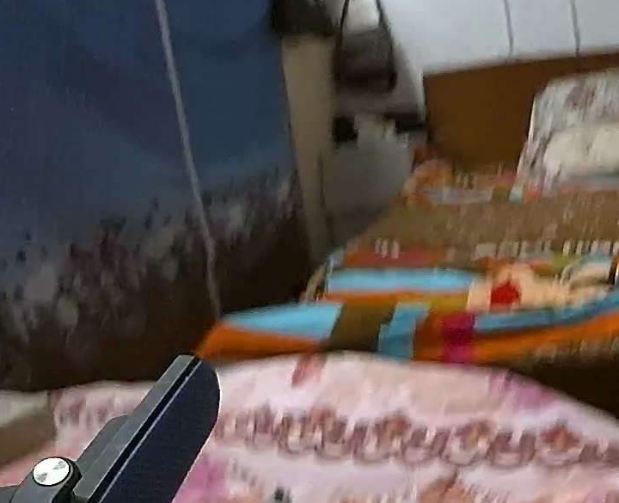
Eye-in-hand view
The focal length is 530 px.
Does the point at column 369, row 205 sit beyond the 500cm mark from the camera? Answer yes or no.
no
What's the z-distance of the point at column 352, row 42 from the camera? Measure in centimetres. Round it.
250cm
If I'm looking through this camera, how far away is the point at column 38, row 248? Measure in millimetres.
927mm
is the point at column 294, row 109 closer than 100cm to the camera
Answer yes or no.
no
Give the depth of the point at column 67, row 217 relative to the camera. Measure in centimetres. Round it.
100cm
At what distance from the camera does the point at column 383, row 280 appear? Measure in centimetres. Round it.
95cm
